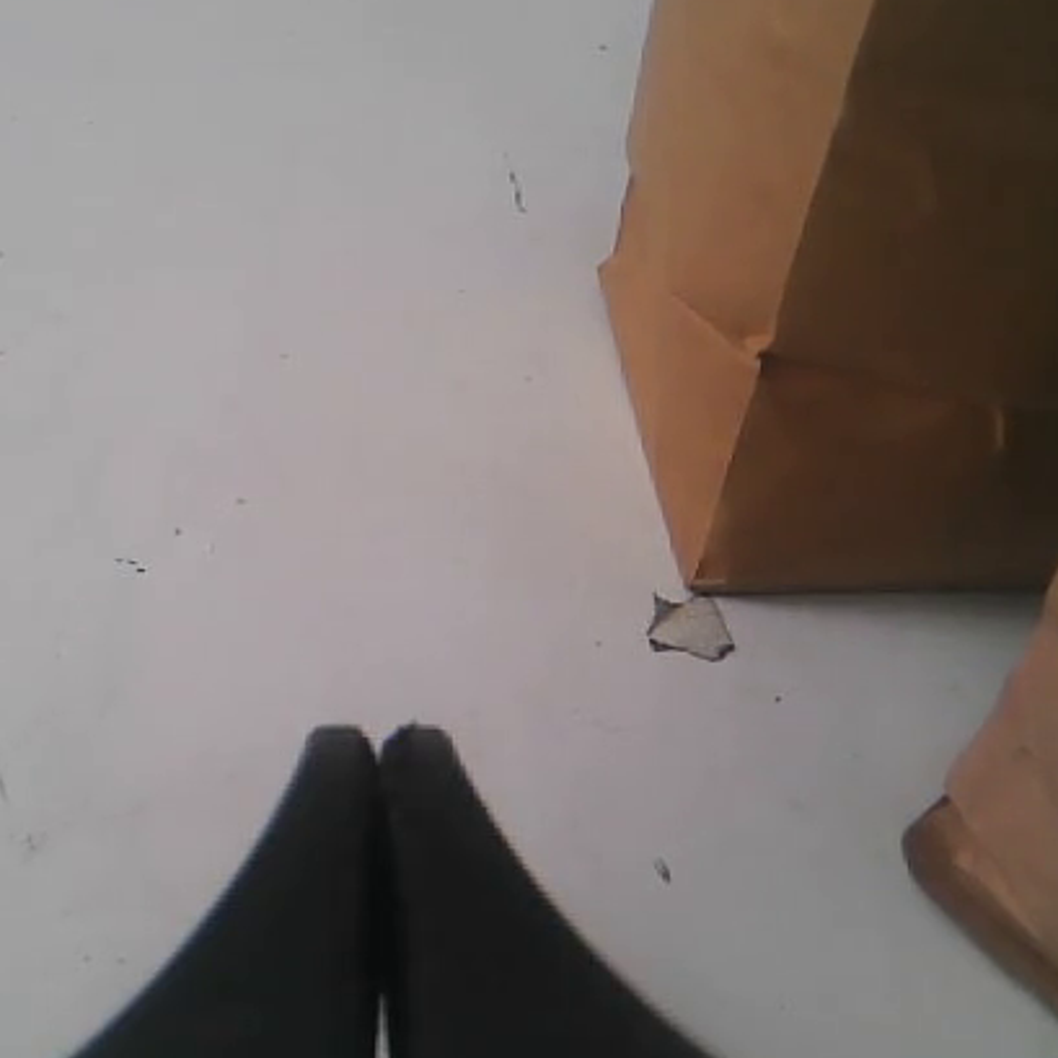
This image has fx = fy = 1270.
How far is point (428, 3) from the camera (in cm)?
59.8
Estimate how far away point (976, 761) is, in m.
0.246
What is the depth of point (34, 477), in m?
0.349
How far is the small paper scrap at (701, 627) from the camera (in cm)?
30.6
